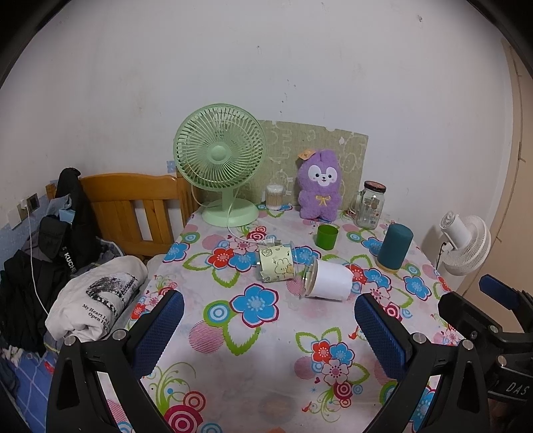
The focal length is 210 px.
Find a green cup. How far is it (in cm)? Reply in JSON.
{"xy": [326, 235], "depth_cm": 46.9}
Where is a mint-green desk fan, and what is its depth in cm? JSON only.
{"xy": [219, 143], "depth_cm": 40.7}
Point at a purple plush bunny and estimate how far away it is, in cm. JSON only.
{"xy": [319, 175], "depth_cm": 58.0}
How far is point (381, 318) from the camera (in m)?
0.079
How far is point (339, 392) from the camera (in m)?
0.201
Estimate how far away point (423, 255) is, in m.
0.482
